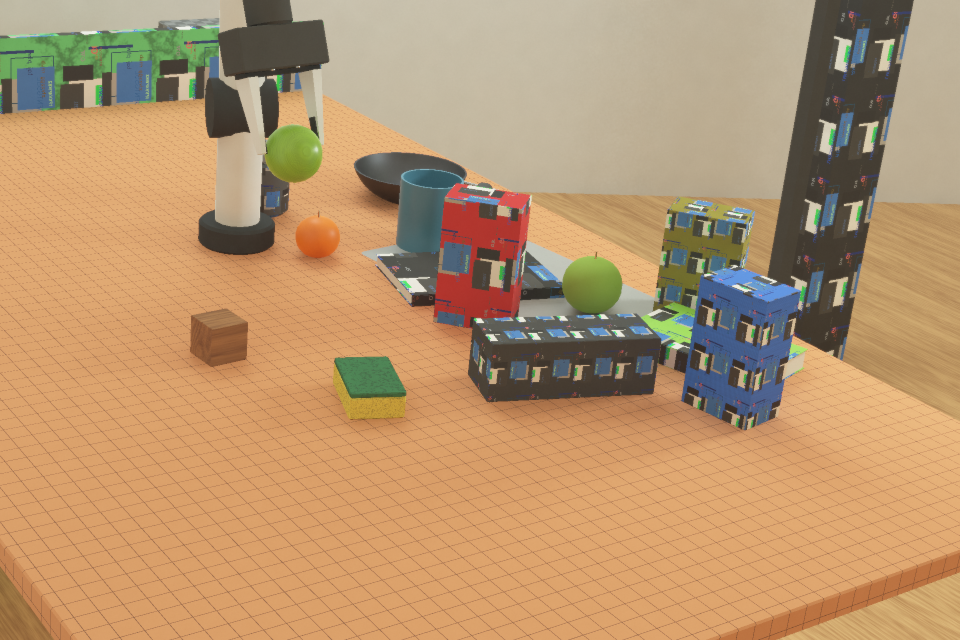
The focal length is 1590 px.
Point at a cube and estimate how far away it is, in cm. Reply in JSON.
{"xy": [219, 337], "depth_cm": 185.6}
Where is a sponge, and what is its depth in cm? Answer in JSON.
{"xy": [369, 387], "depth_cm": 177.6}
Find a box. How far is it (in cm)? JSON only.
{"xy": [699, 247], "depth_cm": 209.5}
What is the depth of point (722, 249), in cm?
208.6
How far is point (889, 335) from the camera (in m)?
4.23
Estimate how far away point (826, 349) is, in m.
3.96
